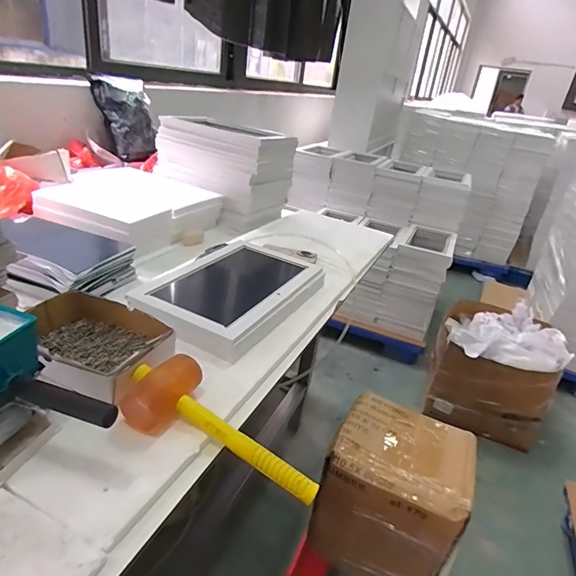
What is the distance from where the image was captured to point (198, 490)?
123.0cm

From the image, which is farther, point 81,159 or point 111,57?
point 111,57

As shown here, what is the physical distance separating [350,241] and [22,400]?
4.027ft

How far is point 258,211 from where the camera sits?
146.3cm

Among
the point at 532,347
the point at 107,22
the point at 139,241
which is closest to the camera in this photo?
the point at 139,241

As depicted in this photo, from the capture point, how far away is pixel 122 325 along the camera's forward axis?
2.619 feet

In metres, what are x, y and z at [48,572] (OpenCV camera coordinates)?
(-0.244, 0.289, 0.433)

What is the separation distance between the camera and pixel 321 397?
2099 millimetres

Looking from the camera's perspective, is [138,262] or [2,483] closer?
[2,483]

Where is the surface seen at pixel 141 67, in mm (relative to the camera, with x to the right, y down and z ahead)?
(-664, -999, 1932)

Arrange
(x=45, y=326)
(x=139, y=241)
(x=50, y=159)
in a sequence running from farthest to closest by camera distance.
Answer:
(x=50, y=159), (x=139, y=241), (x=45, y=326)

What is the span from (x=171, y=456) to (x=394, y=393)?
1.652 metres

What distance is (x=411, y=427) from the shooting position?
98.5 centimetres

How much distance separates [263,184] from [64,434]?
1.042 metres

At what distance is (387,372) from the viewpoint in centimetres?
218.1

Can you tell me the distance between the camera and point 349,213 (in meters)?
2.583

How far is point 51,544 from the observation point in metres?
0.456

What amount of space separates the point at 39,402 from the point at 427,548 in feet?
2.463

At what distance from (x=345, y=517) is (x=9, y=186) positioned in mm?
1195

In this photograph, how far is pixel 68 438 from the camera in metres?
0.591

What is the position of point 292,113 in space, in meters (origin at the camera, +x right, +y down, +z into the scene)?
(0.028, -1.131, 2.766)

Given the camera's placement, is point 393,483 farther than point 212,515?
No

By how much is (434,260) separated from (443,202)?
43.9 cm
